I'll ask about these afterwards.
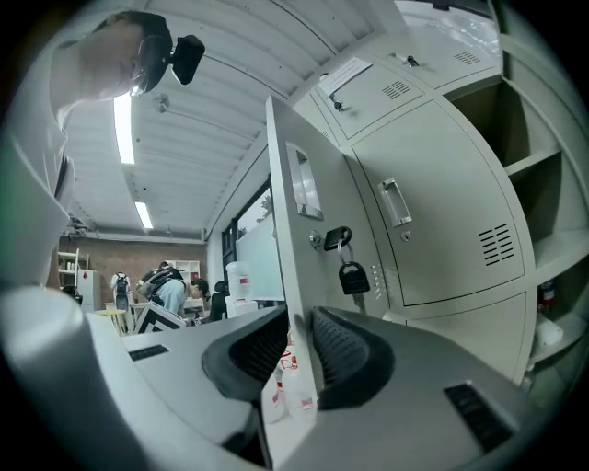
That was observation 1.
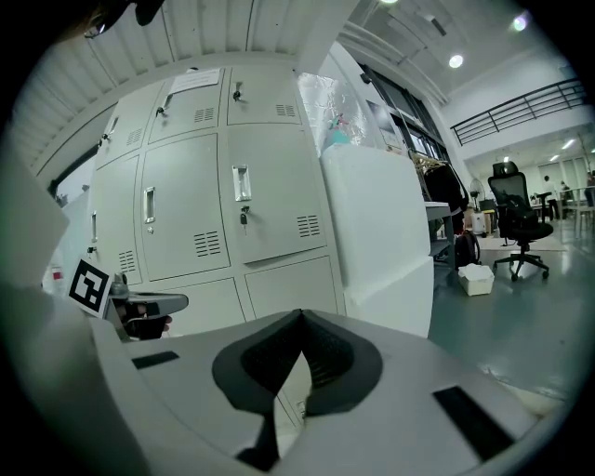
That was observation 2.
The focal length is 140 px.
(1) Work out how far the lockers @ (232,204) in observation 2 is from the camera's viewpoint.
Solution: 363 mm
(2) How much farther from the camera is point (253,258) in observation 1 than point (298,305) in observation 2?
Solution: 2025 mm
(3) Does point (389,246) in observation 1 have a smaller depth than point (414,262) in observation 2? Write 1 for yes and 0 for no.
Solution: 1
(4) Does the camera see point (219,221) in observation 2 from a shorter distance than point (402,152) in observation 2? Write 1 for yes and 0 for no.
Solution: 1
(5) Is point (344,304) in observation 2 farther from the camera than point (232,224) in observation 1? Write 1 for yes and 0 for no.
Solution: 0
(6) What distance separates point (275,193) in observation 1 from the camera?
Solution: 130 mm
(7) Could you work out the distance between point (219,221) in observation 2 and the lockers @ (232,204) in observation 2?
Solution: 61 mm
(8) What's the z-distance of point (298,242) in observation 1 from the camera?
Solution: 123 mm
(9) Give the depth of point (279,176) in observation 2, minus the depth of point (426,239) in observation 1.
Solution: 204 mm
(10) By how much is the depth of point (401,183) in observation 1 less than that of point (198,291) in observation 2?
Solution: 97 mm
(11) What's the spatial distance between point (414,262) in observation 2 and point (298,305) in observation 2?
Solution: 529 mm
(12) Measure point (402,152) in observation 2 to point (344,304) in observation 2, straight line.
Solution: 1856 mm
